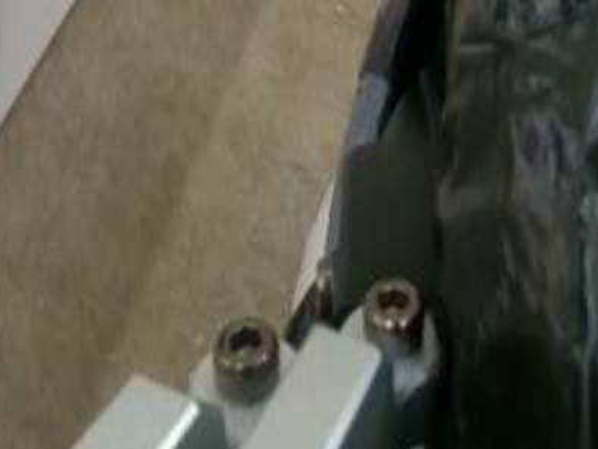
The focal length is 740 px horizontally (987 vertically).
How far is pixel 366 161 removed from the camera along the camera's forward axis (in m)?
0.126

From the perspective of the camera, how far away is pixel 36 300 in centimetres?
55.0

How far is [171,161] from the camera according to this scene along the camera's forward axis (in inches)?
23.52

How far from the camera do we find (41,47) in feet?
1.989

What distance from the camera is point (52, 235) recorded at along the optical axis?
1.855 ft

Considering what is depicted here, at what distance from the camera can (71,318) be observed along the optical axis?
550mm

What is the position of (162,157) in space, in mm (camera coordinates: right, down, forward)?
(-104, -40, 597)

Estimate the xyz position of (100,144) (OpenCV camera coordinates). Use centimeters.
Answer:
(-15.1, -4.8, 59.4)

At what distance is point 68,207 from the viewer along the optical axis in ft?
1.884

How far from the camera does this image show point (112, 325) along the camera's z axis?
552mm

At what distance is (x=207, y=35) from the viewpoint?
640 millimetres
